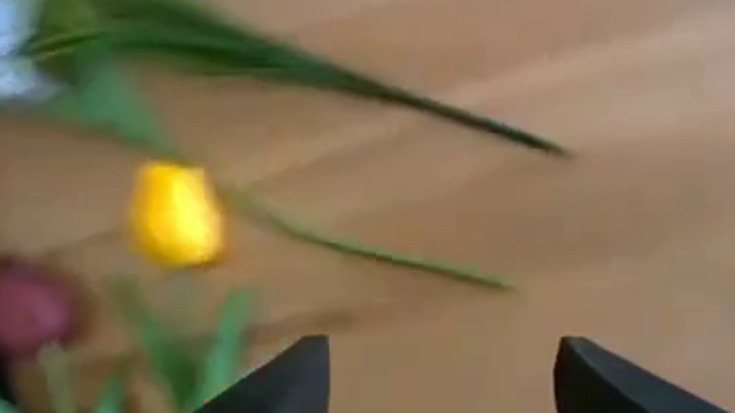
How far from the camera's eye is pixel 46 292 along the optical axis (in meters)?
0.298

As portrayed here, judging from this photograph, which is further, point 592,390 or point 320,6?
point 320,6

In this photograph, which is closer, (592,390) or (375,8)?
(592,390)

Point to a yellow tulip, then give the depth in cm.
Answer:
(175, 210), 29.3 cm

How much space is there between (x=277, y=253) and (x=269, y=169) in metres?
0.040

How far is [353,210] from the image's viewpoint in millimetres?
301

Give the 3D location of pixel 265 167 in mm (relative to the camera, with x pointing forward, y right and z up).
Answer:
(304, -48, 18)

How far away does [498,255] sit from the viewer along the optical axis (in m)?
0.296

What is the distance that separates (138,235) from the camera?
29.9cm

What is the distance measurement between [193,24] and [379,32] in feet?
0.293

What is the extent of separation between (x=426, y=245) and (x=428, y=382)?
65 mm

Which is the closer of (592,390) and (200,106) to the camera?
(592,390)

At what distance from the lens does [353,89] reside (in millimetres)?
305

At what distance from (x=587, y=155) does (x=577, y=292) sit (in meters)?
0.064

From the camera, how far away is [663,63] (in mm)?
299

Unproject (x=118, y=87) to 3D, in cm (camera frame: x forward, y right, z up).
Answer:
(30.8, -11.9, 5.7)

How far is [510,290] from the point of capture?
295 mm

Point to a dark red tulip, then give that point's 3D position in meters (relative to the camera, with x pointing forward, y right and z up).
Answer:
(24, 306), at (0.294, -0.161, -0.047)

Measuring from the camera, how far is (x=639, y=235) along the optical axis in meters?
0.294
